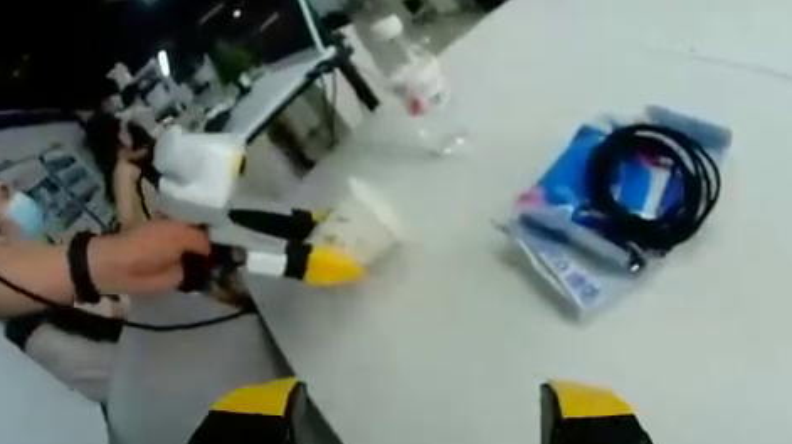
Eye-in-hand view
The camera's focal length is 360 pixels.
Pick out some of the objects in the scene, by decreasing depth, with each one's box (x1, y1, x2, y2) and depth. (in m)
clear plastic bottle: [372, 15, 467, 155], 0.359 m
coiled black cable: [585, 123, 721, 254], 0.212 m

